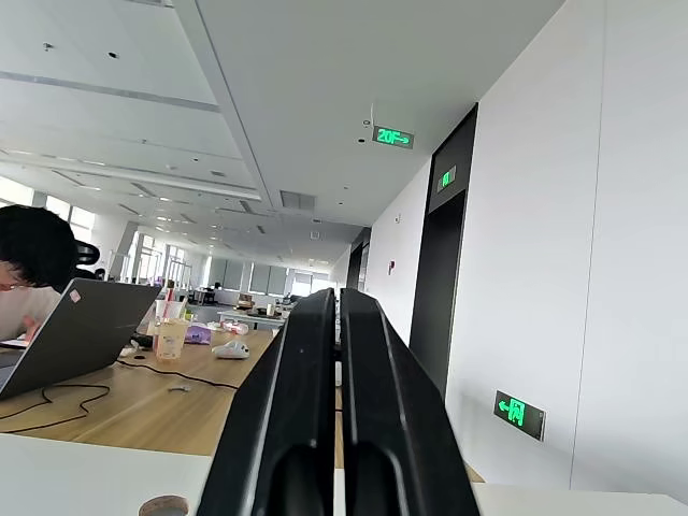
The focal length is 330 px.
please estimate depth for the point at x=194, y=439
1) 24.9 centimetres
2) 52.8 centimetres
2)
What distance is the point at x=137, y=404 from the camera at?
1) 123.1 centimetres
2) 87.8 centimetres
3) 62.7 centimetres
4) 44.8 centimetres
3)
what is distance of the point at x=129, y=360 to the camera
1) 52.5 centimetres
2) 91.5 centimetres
2)
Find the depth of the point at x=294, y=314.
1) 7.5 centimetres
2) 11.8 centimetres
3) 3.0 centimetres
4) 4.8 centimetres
1)
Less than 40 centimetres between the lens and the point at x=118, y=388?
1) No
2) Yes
1)
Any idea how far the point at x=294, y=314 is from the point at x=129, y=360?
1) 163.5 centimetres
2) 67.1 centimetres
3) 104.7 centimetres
3)
